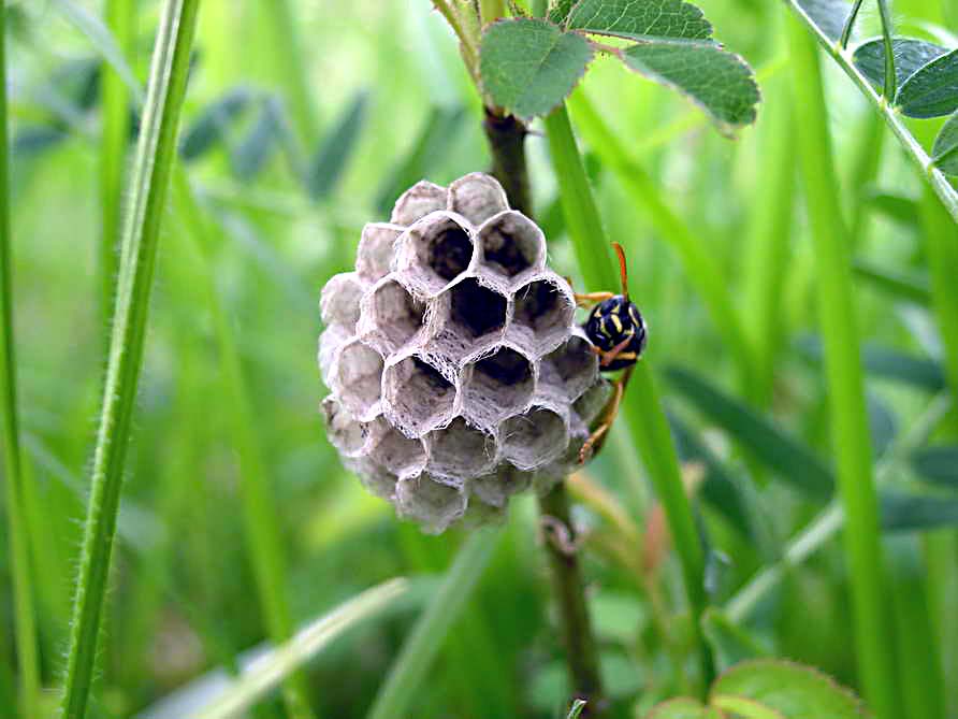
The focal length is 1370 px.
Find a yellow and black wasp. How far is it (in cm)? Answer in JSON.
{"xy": [612, 347], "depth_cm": 10.1}
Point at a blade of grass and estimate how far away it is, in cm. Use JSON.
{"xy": [640, 385], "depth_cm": 11.0}
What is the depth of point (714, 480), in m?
0.14
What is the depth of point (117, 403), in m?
0.10
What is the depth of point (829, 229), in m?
0.12
